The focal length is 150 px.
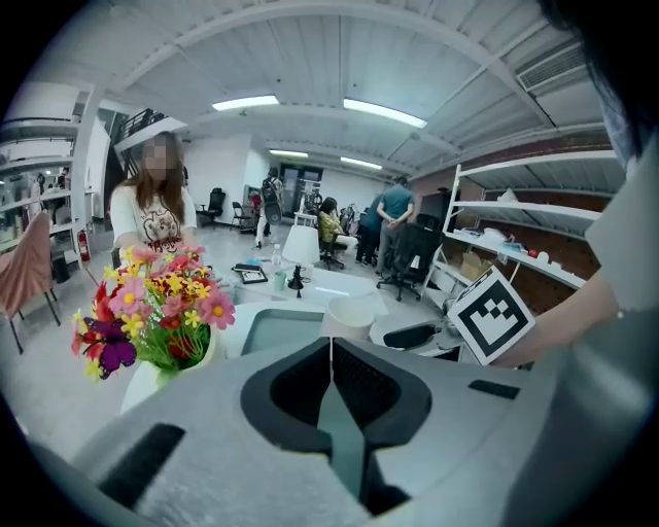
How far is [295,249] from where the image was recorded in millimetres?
803

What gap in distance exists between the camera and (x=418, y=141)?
8.576 feet

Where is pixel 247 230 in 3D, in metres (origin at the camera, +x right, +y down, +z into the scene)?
(-2.246, -0.902, 3.938)

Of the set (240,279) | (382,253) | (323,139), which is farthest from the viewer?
(323,139)

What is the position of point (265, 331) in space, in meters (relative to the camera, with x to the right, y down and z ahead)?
(-0.130, 0.140, 0.286)

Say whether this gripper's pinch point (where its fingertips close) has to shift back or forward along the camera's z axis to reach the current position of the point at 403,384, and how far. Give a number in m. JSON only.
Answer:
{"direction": "back", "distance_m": 0.054}

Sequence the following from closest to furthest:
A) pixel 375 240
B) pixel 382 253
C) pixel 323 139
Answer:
pixel 382 253 → pixel 375 240 → pixel 323 139

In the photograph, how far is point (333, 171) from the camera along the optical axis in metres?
4.87

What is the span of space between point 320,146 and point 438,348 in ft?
17.93

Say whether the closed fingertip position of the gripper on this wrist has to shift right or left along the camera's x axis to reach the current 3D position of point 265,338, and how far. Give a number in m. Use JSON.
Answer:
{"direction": "left", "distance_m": 0.132}

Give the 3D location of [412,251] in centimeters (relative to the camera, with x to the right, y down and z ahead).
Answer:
(103.9, -14.0, 181.5)

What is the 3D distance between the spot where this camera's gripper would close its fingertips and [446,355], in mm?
115

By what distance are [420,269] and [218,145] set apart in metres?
5.83

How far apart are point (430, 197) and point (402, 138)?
152.4 cm

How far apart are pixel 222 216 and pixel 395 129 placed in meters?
4.95

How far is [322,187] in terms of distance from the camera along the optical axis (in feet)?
16.58

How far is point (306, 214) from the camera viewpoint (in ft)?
10.39

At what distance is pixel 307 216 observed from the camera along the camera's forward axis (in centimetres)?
310.5

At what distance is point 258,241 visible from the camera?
310.5 cm

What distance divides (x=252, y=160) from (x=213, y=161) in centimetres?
119.3

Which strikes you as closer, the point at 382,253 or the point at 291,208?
the point at 382,253

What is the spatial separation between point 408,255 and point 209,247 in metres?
3.47

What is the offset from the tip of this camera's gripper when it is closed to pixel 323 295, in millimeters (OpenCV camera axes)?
(-42, 143, 796)

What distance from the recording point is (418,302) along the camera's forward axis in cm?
206.8

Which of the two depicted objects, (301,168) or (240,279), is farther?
(301,168)

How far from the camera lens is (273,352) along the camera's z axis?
0.08 m

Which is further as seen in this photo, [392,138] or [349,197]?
[349,197]
